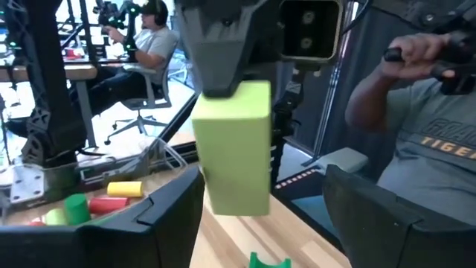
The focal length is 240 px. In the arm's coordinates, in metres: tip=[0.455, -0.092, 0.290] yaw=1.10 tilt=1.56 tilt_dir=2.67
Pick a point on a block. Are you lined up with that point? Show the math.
Block: pixel (234, 145)
Going straight down, the gripper lands at: (262, 178)
Error right in the image: about -0.012 m
Error up in the image: about -0.006 m (as if seen from straight overhead; perspective puts the point's pixel above the landing spot)
Image right, in the arm's axes = (cos(yaw), sin(yaw)) = (cos(1.10), sin(1.10)) = (0.454, 0.891)
Image up, in the arm's axes = (-sin(yaw), cos(yaw)) = (-0.891, 0.454)
Move = error right * image right + error up * image up = -0.012 * (0.454, 0.891) + (-0.006) * (-0.891, 0.454) = (0.000, -0.013) m
Goal = tip + move = (0.455, -0.092) + (0.000, -0.013) = (0.455, -0.105) m
Distance to move = sqrt(0.000^2 + (-0.013)^2) = 0.013 m
Lined up (within 0.02 m)? 0.013 < 0.02, so yes
